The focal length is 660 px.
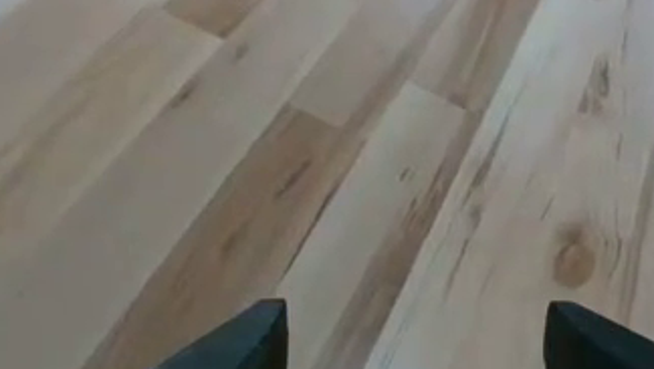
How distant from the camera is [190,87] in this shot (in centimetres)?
31.2

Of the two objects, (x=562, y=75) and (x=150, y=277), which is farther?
(x=562, y=75)

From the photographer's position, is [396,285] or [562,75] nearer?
[396,285]

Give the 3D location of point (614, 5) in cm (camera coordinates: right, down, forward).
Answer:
(18.3, -11.4, 40.9)

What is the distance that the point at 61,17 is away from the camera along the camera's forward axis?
32.4 cm

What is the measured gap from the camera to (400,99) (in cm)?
33.0

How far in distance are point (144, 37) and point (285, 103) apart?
76 millimetres

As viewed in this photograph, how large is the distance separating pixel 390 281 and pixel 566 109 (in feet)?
0.49

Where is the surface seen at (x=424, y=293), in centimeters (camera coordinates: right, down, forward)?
(4.1, 4.5, 26.8)

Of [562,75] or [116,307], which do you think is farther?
[562,75]

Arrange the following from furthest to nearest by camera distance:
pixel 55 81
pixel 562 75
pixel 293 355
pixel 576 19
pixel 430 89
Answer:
pixel 576 19, pixel 562 75, pixel 430 89, pixel 55 81, pixel 293 355

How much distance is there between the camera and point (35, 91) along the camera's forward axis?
0.971ft

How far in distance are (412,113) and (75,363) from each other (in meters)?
0.19

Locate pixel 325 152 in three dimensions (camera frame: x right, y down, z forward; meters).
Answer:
(0.000, -0.014, 0.303)

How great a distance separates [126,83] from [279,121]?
7.2 centimetres

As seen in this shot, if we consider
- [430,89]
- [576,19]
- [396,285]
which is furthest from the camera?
[576,19]

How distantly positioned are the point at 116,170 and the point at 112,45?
0.241ft

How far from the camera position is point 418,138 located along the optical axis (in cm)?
31.7

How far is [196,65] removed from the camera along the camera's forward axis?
321 mm

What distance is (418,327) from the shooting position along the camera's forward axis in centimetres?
25.8

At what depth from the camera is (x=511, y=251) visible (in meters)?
0.29

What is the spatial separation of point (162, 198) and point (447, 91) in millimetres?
155

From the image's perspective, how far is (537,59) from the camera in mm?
366
